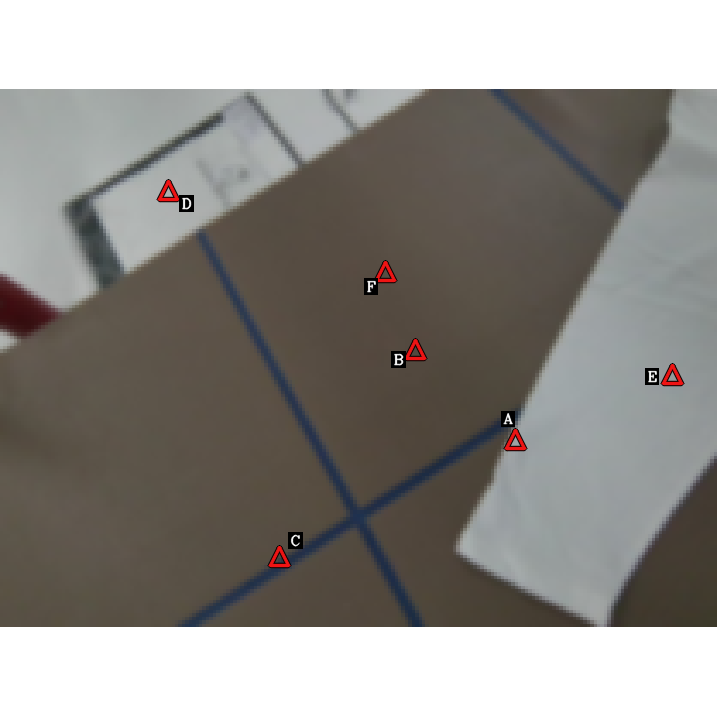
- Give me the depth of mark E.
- Looks like 480mm.
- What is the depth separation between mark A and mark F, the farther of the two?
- 90mm more distance.
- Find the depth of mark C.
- Estimated at 489mm.
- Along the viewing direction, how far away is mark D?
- Mark D sits about 818mm away.
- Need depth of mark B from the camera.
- The camera is 538mm from mark B.
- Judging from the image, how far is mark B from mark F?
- About 100mm apart.
